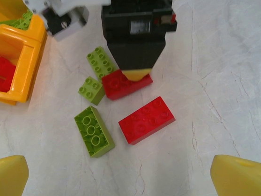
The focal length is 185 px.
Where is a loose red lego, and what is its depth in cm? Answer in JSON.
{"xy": [146, 119], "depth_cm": 22.5}
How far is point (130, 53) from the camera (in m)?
0.188
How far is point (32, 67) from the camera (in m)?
0.335
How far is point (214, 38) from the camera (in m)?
0.243
